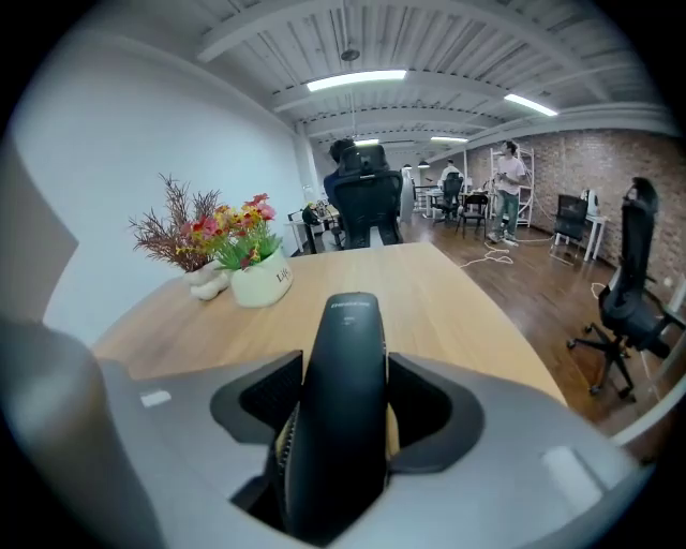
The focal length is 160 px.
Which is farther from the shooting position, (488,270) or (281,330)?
(488,270)

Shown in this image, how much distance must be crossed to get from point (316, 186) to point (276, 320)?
4.371 metres

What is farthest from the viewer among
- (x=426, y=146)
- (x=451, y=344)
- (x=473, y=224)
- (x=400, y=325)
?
(x=426, y=146)

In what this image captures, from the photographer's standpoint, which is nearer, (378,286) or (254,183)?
(378,286)

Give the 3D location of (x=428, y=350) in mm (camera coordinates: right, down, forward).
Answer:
(93, 84, 157)

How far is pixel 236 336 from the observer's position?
0.711 feet

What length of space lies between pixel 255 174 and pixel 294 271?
7.921 ft

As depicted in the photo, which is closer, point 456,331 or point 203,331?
point 456,331

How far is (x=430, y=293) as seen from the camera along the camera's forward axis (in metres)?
0.240

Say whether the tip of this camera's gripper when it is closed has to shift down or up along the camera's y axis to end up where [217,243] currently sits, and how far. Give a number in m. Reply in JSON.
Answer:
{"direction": "up", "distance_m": 0.104}

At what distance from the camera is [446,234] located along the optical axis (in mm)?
2838

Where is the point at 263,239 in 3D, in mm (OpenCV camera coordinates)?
(-145, -62, 271)

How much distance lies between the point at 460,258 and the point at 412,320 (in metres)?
2.266

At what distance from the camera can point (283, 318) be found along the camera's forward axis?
0.242m

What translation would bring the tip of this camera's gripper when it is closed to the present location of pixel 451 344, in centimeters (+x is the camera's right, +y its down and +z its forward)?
(12.9, 2.7, 4.8)

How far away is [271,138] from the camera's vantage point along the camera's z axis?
2.226m

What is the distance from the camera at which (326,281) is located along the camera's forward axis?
326 millimetres

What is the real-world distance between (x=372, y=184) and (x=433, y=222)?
3478mm

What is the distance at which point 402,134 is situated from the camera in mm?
4246

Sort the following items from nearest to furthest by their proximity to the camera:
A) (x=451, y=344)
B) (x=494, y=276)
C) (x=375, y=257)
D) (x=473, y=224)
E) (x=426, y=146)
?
(x=451, y=344), (x=375, y=257), (x=494, y=276), (x=473, y=224), (x=426, y=146)

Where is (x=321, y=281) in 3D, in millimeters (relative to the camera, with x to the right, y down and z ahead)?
(-47, 15, 329)

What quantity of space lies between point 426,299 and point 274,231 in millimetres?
2736

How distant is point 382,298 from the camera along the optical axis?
0.828ft

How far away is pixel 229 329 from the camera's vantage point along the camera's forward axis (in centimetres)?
23.3

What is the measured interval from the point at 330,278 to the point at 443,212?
4184 mm

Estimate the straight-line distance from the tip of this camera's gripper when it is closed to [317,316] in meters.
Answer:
0.134

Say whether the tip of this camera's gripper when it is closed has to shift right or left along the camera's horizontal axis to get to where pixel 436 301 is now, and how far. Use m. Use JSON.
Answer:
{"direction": "right", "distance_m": 0.145}
